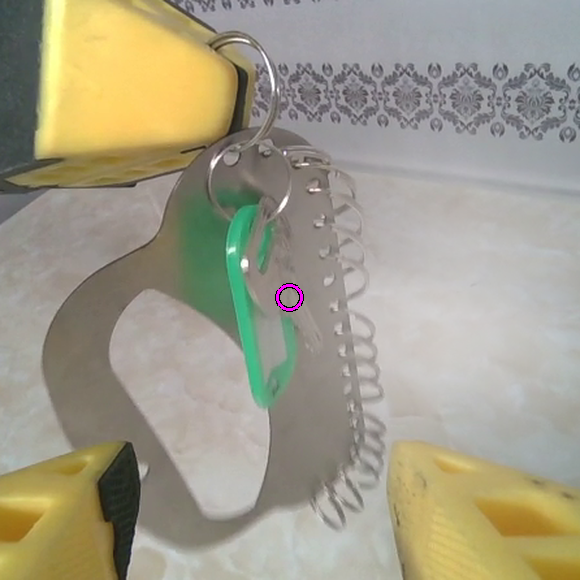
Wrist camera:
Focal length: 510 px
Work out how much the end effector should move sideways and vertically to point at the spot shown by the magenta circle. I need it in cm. 0.6 cm right, then 1.8 cm up
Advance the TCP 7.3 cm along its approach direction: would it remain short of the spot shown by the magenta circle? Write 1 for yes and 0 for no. 0
